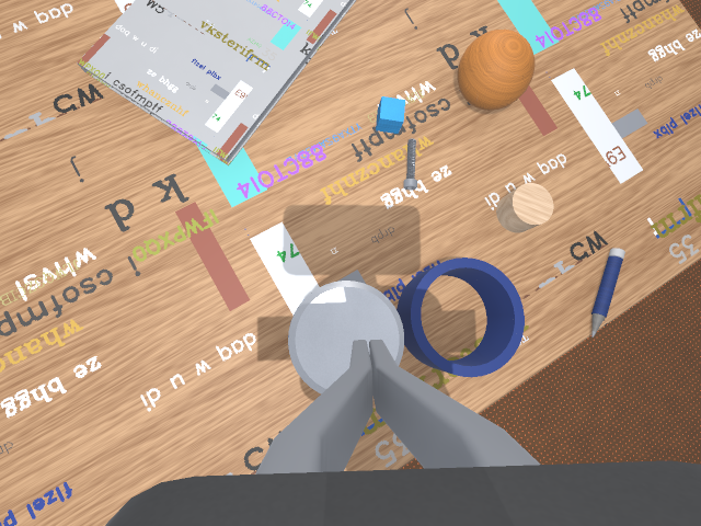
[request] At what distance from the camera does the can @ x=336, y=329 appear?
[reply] I'd say 21.3 centimeters.
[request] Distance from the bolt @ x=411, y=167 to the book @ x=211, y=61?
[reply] I'd say 20.3 centimeters.
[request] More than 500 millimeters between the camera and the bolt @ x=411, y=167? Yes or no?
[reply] No.
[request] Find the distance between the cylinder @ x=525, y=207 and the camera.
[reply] It's roughly 34.1 centimeters from the lens.
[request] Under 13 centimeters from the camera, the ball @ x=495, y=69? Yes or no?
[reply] No.
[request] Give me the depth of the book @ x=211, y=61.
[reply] Roughly 34.7 centimeters.
